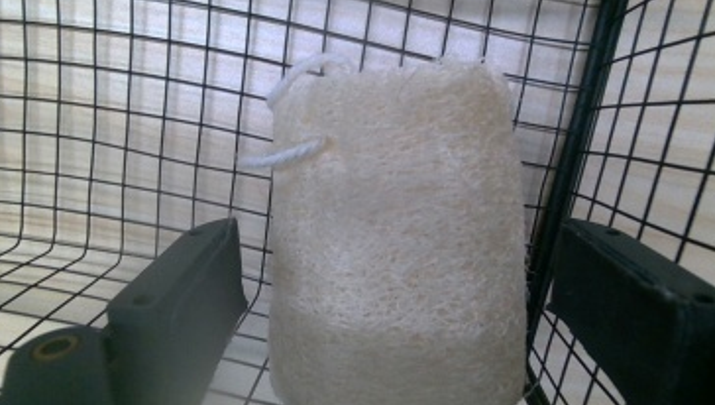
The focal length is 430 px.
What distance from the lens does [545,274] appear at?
0.470 ft

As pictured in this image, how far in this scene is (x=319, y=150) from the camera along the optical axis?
0.293 ft

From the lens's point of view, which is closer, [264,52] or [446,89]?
[446,89]

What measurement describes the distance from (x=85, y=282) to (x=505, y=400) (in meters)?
0.156

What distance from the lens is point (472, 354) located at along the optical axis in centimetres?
8.7

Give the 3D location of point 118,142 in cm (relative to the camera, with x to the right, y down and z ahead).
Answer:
(-8.5, -2.1, 15.3)

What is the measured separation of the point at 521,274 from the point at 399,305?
0.030 metres

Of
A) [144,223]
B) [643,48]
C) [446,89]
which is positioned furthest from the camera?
[144,223]

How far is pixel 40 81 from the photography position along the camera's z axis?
5.97 inches

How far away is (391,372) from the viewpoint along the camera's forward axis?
85 millimetres

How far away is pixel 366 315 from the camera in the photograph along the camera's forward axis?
3.39 inches

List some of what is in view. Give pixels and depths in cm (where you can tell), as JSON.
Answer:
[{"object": "black wire basket", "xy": [580, 107]}, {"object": "cream loofah sponge", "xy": [397, 246], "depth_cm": 8.5}]

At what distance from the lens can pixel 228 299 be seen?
8.9 cm

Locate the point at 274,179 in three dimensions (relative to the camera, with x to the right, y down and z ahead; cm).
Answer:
(-1.9, -0.5, 9.7)

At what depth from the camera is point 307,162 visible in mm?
91

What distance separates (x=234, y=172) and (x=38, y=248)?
3.38 inches

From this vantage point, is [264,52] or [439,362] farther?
[264,52]

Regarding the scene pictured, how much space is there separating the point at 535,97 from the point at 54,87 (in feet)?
0.540
